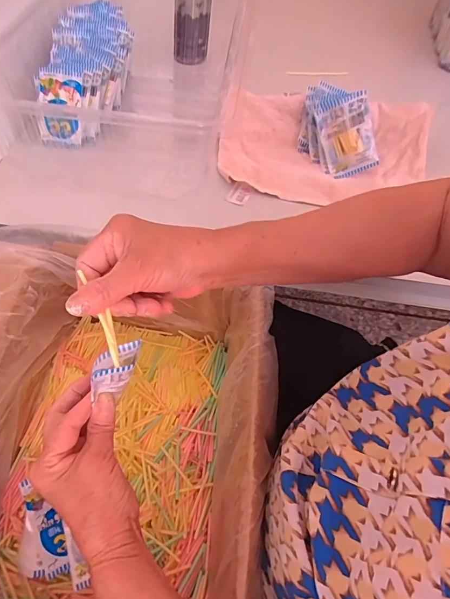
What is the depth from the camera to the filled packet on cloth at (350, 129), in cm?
52.1
